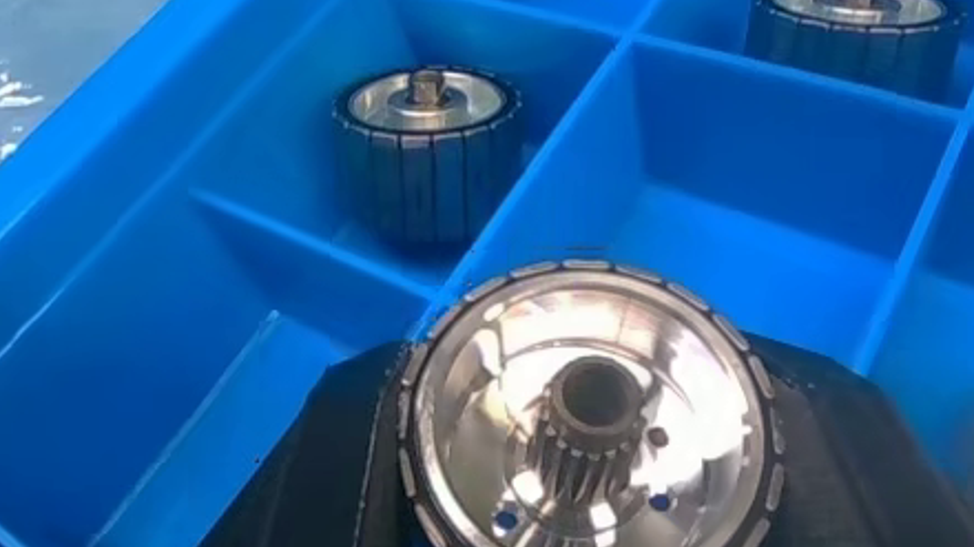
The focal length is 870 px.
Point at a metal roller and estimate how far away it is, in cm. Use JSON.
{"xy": [592, 468], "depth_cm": 7.9}
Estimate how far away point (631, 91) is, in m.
0.147
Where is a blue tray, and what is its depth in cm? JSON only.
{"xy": [7, 446], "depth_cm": 11.5}
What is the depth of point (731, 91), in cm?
13.8
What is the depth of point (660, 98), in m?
0.146
